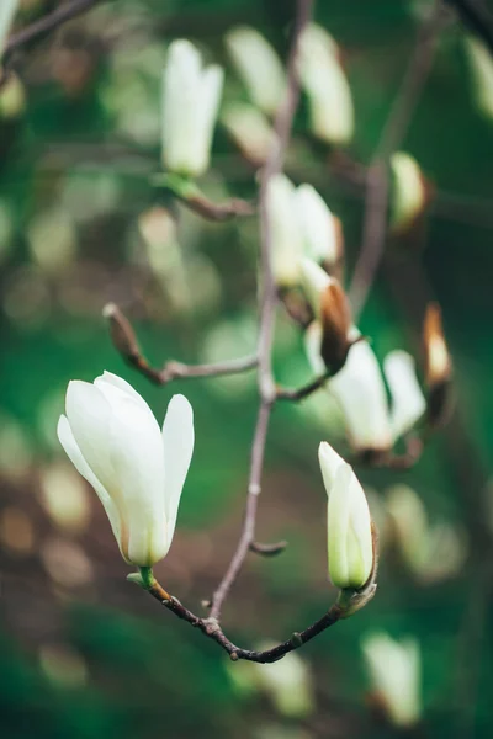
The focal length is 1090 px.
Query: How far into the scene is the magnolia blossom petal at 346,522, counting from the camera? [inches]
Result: About 17.5 inches.
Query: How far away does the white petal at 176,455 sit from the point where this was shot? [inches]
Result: About 18.2 inches.
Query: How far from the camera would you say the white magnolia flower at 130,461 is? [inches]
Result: About 17.3 inches.
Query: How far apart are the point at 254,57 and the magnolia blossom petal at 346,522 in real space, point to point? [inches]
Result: About 18.7 inches.
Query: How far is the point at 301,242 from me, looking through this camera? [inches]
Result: About 24.3 inches.
